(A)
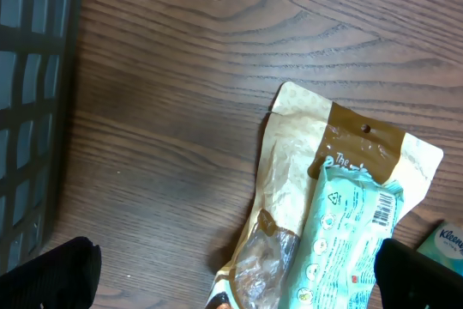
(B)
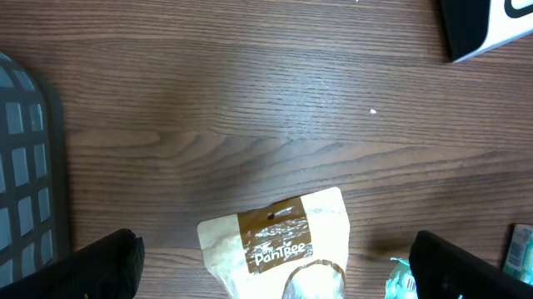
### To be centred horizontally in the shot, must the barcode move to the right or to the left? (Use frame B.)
left

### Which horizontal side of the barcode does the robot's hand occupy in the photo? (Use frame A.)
left

